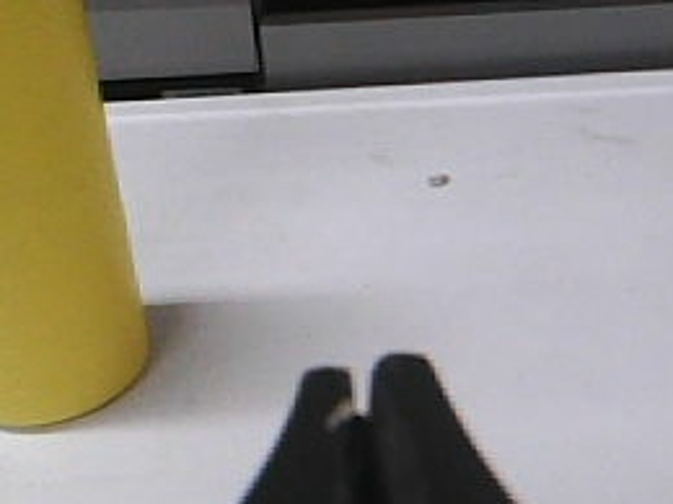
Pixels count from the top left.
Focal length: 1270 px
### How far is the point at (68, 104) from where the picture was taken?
14.1 inches

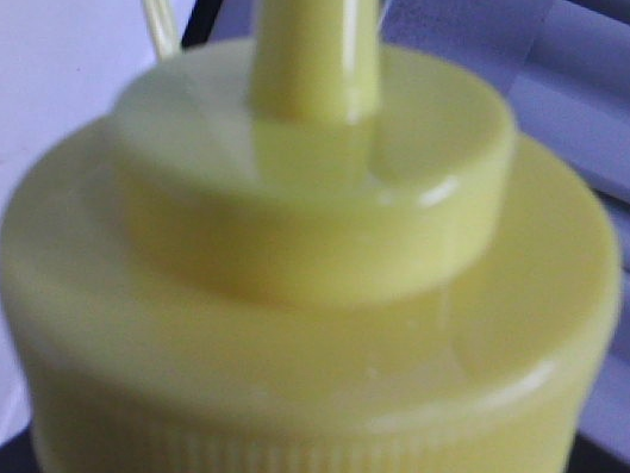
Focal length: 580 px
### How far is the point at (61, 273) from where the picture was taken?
2.4 inches

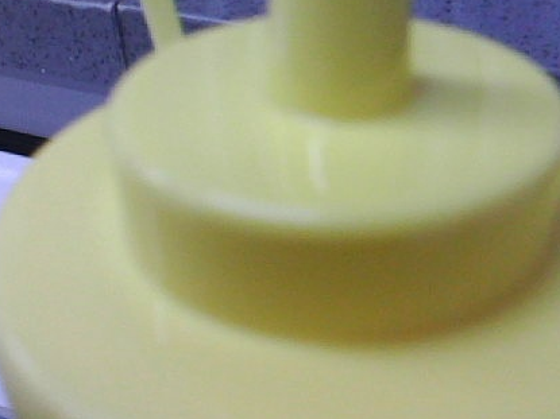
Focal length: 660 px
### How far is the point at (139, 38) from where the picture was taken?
11.9 inches

